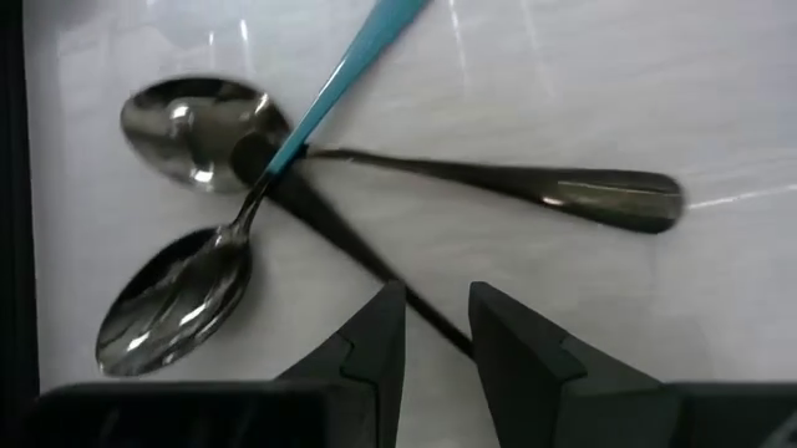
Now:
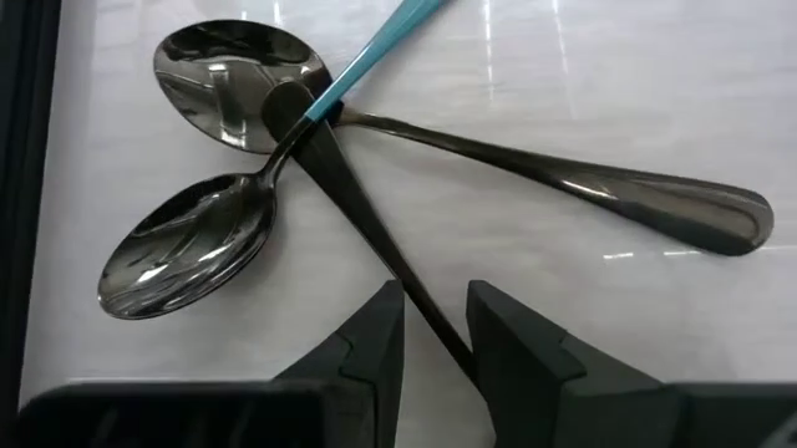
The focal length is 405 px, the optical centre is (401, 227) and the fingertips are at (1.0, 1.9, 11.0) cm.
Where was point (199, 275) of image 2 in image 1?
[182, 336]
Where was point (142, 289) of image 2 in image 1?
[131, 357]
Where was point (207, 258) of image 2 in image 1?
[189, 318]
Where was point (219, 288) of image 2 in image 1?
[207, 339]
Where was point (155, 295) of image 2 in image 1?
[145, 359]
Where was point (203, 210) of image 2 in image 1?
[182, 272]
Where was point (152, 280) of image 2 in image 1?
[139, 348]
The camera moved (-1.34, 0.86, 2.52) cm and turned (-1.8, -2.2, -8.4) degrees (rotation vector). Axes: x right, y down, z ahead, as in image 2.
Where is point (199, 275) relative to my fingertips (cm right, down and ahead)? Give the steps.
In image 1: (182, 336)
Lens distortion: small, but the parallax is too slight for a reliable depth
Depth by eye ≈ 10.6 cm
Right of the camera = (x - centre x) * depth / focal length = (199 - 401) * 10.6 / 405 = -5.3 cm
Down from the camera = (y - centre y) * depth / focal length = (275 - 227) * 10.6 / 405 = 1.3 cm
Offset = (right, down, depth) - fingertips = (-5.3, 1.3, 10.6) - (1.0, 1.9, 11.0) = (-6.3, -0.6, -0.4) cm
Is that point where the fingertips would close? no
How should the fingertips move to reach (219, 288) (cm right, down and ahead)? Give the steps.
In image 1: (207, 339)
Lens distortion: small
With the camera's turn undone = (207, 339) rotated by (1.8, 2.2, 8.4) degrees = (214, 296)
Shift in y = 296 - 288 = 8 px, too small to triangulate
Depth by eye ≈ 10.9 cm
Right of the camera = (x - centre x) * depth / focal length = (219 - 401) * 10.9 / 405 = -4.9 cm
Down from the camera = (y - centre y) * depth / focal length = (288 - 227) * 10.9 / 405 = 1.6 cm
Offset = (right, down, depth) - fingertips = (-4.9, 1.6, 10.9) - (1.0, 1.9, 11.0) = (-5.9, -0.3, -0.1) cm
Is that point where the fingertips would close? no
